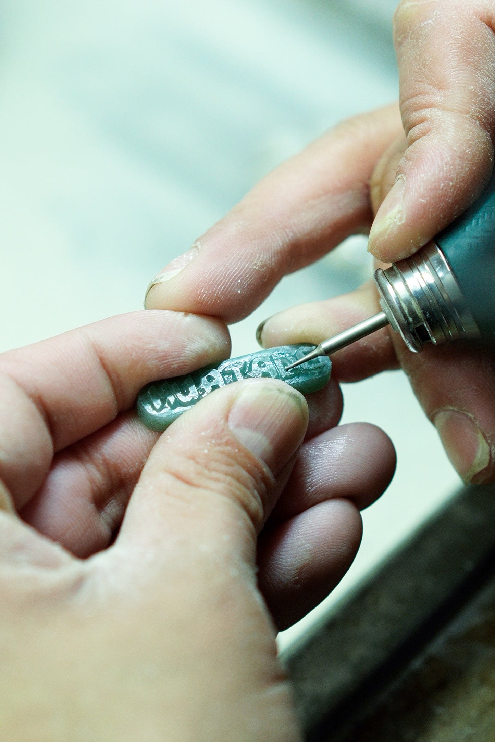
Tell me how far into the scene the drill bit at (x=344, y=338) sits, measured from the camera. 184 mm
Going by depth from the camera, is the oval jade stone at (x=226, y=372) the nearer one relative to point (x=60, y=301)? Yes
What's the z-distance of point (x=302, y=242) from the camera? 213 mm
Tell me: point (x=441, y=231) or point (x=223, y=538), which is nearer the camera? Point (x=223, y=538)
